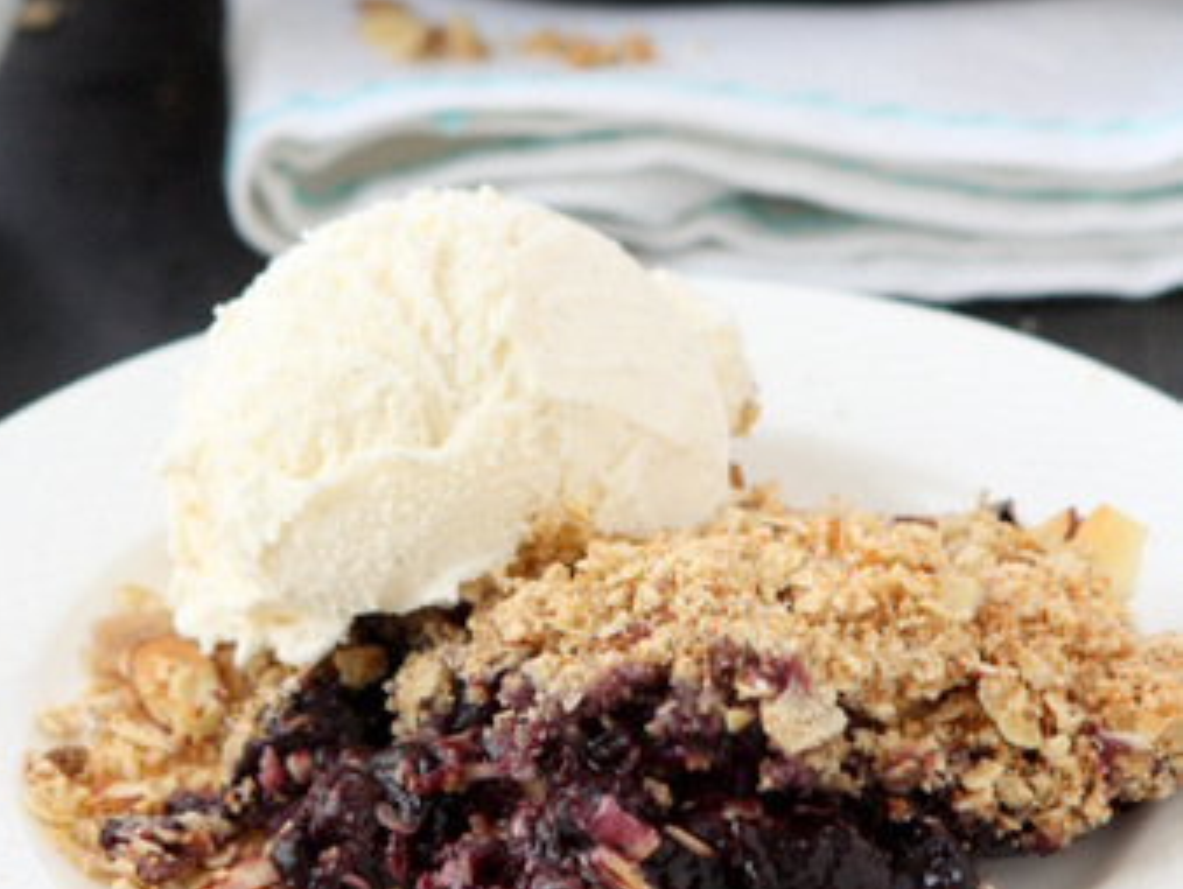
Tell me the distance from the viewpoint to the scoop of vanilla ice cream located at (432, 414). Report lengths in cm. Its depth is about 45.5 centimeters.
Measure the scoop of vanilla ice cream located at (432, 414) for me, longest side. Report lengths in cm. Looks like 6.0 centimeters.
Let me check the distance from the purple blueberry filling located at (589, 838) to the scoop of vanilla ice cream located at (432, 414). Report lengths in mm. Around 53 millimeters.
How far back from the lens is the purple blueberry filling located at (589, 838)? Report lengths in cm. Around 42.2 centimeters.
